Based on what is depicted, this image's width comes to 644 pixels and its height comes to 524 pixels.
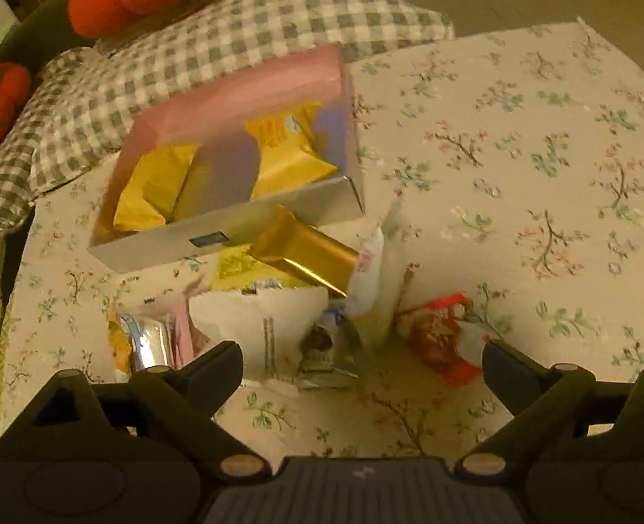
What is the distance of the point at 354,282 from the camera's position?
0.21 metres

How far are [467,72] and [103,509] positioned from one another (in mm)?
421

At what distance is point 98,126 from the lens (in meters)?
0.45

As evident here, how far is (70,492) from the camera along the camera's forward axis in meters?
0.04

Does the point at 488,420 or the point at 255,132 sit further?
the point at 255,132

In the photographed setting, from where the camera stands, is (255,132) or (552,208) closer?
(552,208)

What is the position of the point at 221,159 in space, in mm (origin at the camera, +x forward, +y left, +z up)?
(393, 102, 101)

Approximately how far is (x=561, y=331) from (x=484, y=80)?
0.828 ft

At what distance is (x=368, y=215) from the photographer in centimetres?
30.3

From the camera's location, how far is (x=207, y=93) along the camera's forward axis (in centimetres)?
41.8

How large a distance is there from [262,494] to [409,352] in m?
0.20

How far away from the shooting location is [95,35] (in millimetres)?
474

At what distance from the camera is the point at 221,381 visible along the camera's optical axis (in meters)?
0.11

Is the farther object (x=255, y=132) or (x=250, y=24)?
(x=250, y=24)

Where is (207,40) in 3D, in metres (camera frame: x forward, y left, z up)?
(0.420, 0.140, 0.257)

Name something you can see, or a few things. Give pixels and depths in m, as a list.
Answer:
- box [234, 234]: 0.313 m
- red wrapper [440, 335]: 0.209 m

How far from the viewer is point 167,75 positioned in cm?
42.8

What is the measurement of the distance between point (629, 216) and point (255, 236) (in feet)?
0.93
